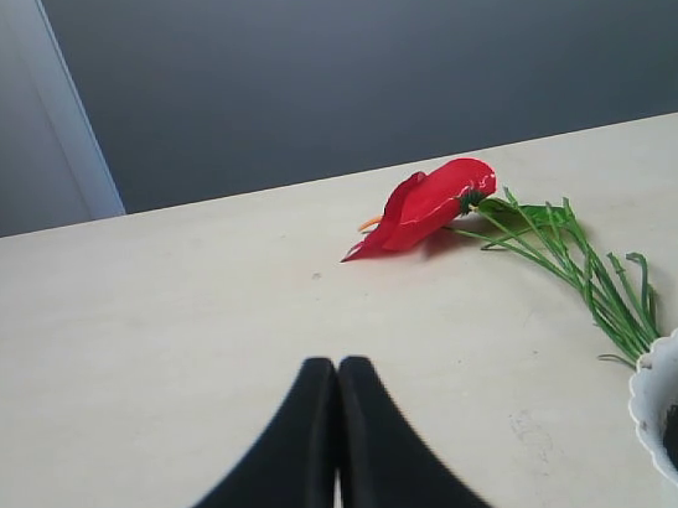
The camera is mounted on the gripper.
How far is the surface at [321, 120] from me, looking through this camera in millimetres? A rough figure will do. Just the number.
Answer:
1049
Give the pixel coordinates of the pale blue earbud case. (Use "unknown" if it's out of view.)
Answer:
unknown
As seen in the photo, which lies farther from the camera: the surface at [244, 478] or the surface at [332, 105]?
Answer:
surface at [332, 105]
